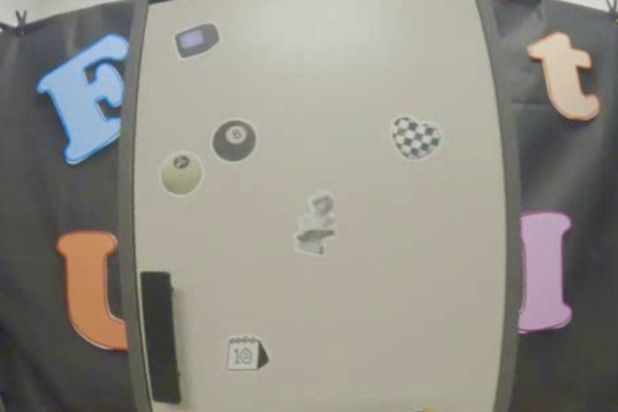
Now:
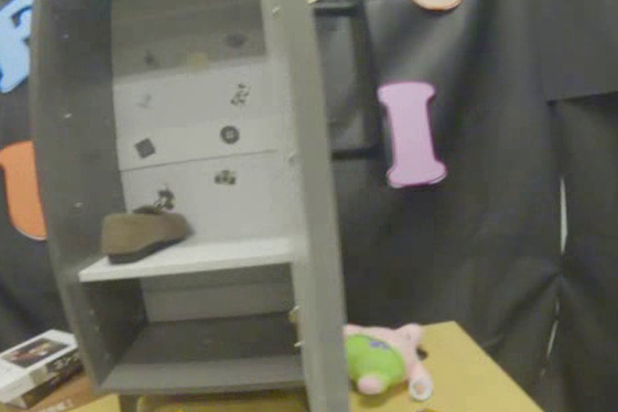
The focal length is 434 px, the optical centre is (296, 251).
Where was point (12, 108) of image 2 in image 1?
[79, 186]
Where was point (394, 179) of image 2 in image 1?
[522, 324]
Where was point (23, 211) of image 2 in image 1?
[84, 311]
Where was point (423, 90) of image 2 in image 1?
[561, 222]
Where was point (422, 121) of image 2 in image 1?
[556, 258]
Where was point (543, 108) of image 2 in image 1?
out of view
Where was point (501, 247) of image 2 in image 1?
[607, 389]
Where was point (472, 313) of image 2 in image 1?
out of view
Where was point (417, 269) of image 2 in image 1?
out of view
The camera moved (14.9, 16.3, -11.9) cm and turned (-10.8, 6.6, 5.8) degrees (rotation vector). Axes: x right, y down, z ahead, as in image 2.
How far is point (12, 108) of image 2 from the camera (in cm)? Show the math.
Match in image 1: (79, 186)
Lens distortion: too large to triangulate
Depth by eye ≈ 93.5 cm
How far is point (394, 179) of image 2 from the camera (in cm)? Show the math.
Match in image 1: (522, 324)
Lens distortion: too large to triangulate
Depth by eye ≈ 103.5 cm
